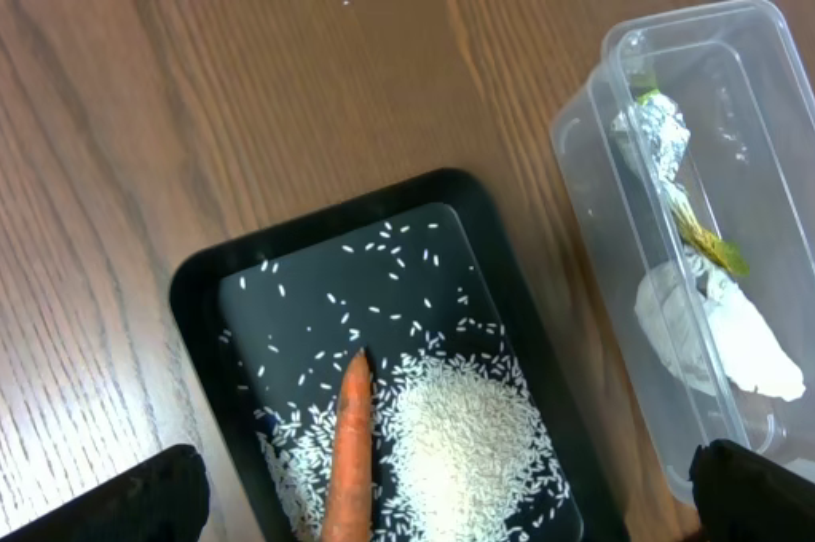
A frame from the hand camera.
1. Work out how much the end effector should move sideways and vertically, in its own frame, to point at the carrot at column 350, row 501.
Left 5.3 cm, down 16.1 cm.
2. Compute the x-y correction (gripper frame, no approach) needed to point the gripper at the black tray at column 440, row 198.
Left 0.3 cm, down 2.4 cm.
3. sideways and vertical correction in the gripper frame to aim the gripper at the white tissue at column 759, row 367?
Right 21.0 cm, down 12.7 cm.
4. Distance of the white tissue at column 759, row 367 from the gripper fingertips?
32.6 cm.
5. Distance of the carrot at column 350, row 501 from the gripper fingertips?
21.6 cm.
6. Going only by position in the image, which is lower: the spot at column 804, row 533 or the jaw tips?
The spot at column 804, row 533.
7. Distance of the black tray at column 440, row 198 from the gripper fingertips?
25.6 cm.
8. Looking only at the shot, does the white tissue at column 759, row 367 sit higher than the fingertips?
Yes.
